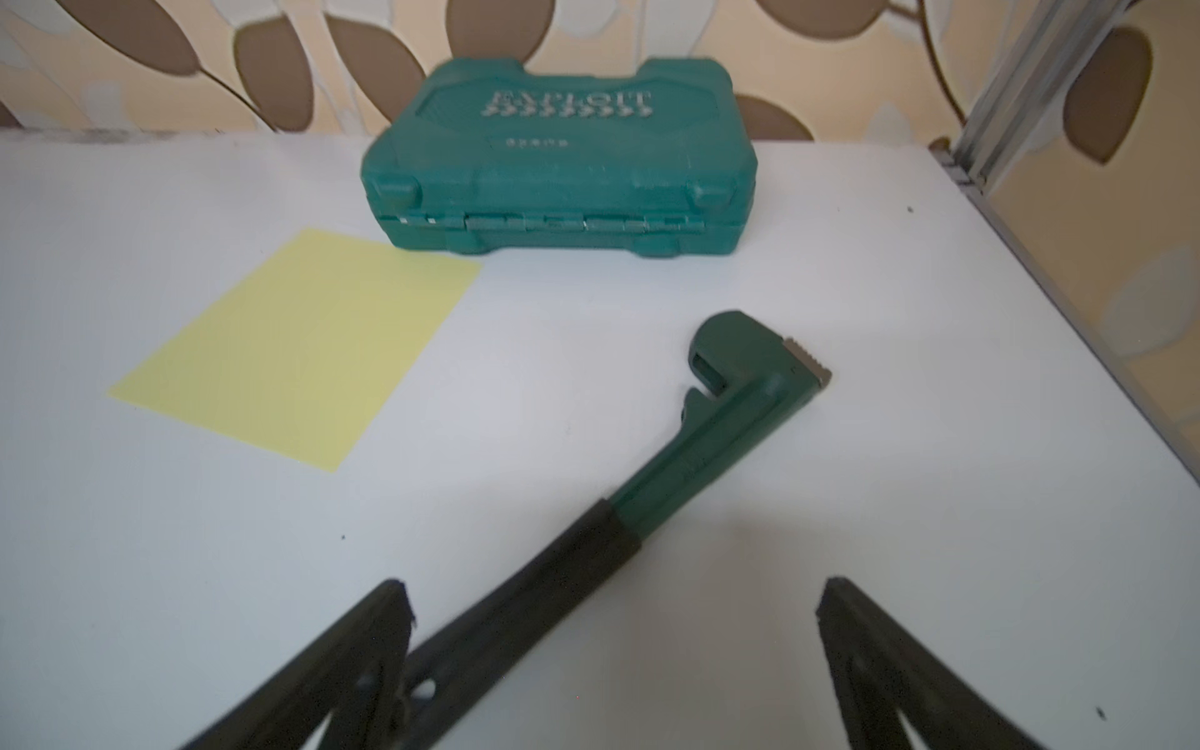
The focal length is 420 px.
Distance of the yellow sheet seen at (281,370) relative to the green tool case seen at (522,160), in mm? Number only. 176
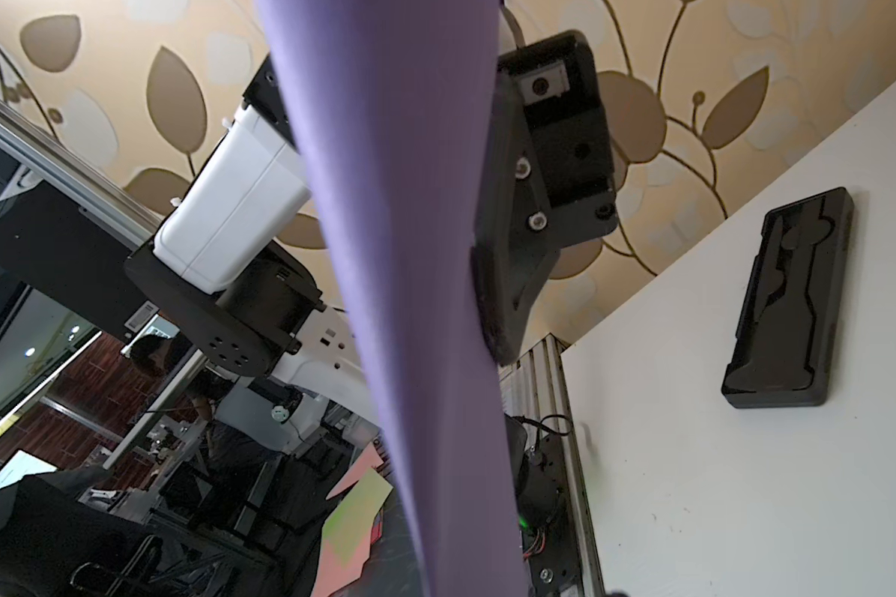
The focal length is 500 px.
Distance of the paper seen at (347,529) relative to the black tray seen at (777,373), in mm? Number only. 837
